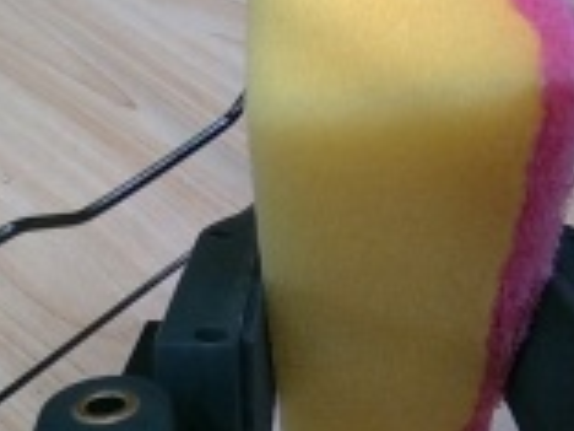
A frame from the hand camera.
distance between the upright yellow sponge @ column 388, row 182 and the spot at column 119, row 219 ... 8 inches
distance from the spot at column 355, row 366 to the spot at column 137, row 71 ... 9 inches
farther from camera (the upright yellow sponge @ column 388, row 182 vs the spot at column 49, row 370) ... The spot at column 49, row 370
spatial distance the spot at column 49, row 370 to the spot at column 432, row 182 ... 7 inches
